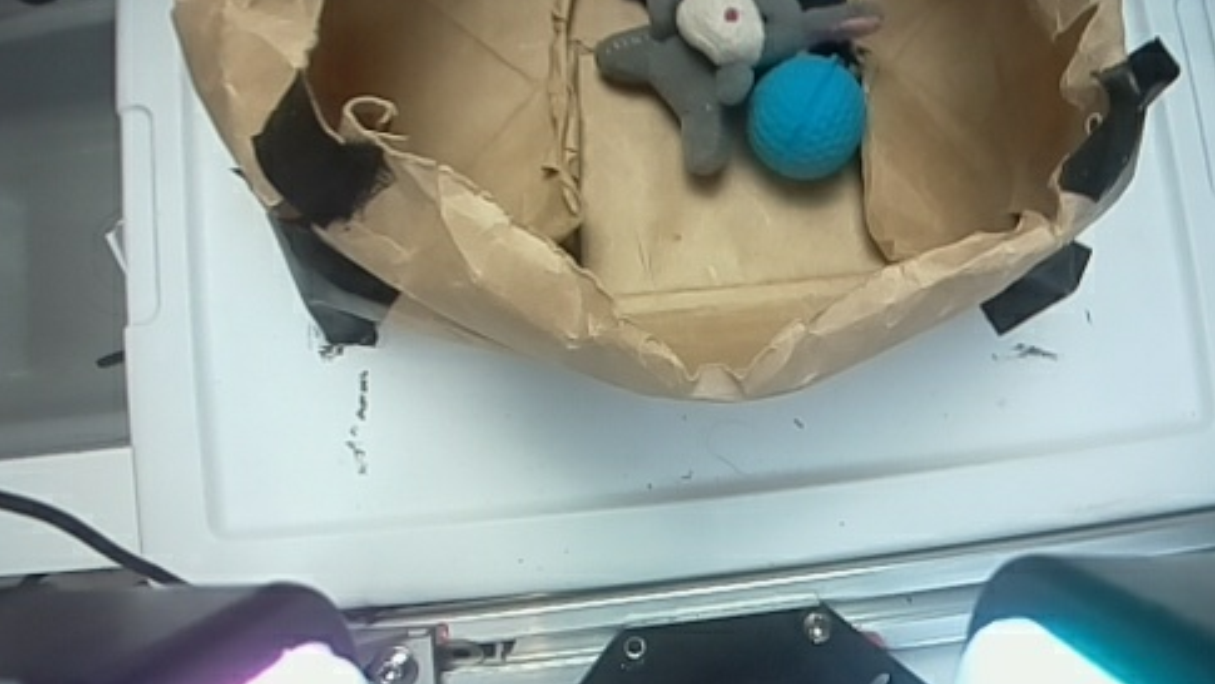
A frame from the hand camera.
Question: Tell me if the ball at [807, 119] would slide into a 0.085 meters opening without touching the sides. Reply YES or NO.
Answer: YES

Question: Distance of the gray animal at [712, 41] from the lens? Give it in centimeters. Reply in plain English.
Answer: From the lens, the gray animal at [712, 41] is about 25.7 centimeters away.

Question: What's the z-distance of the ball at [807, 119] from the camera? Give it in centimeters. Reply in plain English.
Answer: The distance from the camera to the ball at [807, 119] is 26.4 centimeters.

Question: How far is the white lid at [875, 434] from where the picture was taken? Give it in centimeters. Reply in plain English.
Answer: From the lens, the white lid at [875, 434] is about 28.8 centimeters away.

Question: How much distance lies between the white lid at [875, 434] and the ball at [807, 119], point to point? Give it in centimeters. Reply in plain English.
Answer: The straight-line distance between the white lid at [875, 434] and the ball at [807, 119] is 11.0 centimeters.

